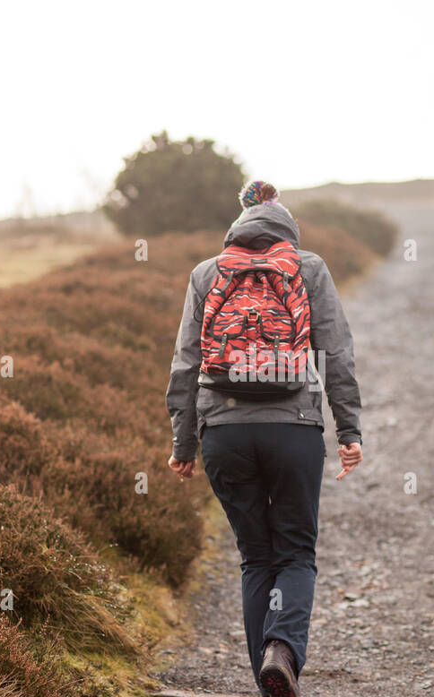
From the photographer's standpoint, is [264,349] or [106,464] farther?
[106,464]

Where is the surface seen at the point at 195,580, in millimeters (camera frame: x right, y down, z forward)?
(-156, 1706, 6696)

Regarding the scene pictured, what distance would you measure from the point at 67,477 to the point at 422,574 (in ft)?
9.15

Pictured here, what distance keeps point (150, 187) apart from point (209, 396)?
1935 centimetres

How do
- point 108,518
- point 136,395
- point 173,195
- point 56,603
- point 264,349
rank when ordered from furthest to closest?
1. point 173,195
2. point 136,395
3. point 108,518
4. point 56,603
5. point 264,349

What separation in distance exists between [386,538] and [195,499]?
1.68 meters

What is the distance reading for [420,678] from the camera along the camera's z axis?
5.16 m

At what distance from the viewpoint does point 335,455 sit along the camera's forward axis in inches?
403

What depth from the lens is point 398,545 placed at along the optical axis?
7.56 meters

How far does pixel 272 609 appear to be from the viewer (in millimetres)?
4188

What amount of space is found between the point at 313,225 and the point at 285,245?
24627 mm

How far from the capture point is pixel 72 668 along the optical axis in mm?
4552

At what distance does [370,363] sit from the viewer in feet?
47.5

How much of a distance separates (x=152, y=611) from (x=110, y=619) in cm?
73

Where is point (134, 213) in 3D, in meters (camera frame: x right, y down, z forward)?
(-2.02, -3.33, 23.36)

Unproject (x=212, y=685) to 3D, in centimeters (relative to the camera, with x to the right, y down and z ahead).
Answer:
(-2, 188, 504)

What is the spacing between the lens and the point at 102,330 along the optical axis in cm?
1132

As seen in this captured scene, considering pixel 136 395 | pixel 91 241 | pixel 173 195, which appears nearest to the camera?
pixel 136 395

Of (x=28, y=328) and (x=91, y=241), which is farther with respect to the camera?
(x=91, y=241)

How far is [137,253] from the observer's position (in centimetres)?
1654

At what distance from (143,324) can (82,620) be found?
280 inches

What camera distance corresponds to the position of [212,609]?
6.34 metres
